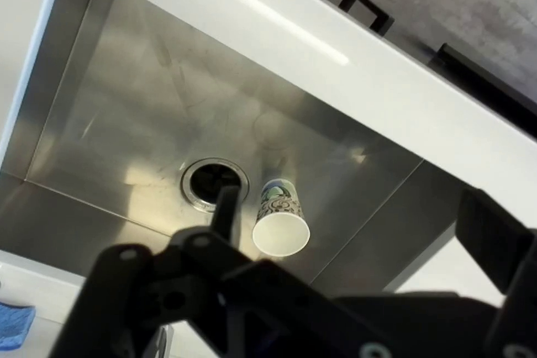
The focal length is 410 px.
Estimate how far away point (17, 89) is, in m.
0.436
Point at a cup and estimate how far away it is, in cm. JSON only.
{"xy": [280, 232], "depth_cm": 66.3}
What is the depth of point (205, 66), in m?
0.590
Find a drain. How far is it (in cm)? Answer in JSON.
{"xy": [214, 173], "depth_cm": 69.3}
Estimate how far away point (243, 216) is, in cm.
73.5
